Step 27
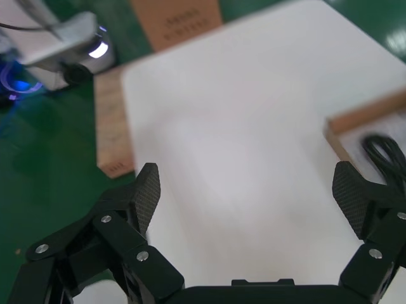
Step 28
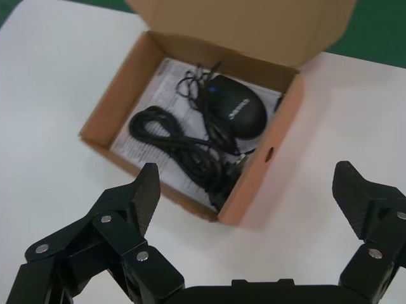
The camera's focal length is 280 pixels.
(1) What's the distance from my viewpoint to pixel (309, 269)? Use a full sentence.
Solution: From the viewpoint of this photo, pixel (309, 269) is 0.279 metres away.
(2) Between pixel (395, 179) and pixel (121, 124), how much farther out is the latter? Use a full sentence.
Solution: From the camera, pixel (121, 124) is more distant than pixel (395, 179) by 0.157 metres.
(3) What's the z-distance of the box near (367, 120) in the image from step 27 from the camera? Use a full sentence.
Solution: The distance from the camera to the box near (367, 120) in the image from step 27 comes out to 0.441 metres.
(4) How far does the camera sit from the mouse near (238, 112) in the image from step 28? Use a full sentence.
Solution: Measured from the camera, the mouse near (238, 112) in the image from step 28 is 0.323 metres away.
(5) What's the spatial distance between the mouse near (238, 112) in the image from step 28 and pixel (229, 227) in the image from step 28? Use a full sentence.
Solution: The straight-line distance between the mouse near (238, 112) in the image from step 28 and pixel (229, 227) in the image from step 28 is 0.135 metres.
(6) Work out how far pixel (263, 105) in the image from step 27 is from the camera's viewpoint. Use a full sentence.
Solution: The camera is separated from pixel (263, 105) in the image from step 27 by 0.541 metres.
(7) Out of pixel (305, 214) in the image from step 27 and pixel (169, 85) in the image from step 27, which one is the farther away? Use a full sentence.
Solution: Measured from the camera, the farther of pixel (305, 214) in the image from step 27 and pixel (169, 85) in the image from step 27 is pixel (169, 85) in the image from step 27.
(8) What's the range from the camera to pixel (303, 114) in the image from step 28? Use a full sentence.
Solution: The estimated depth of pixel (303, 114) in the image from step 28 from the camera is 0.325 metres.
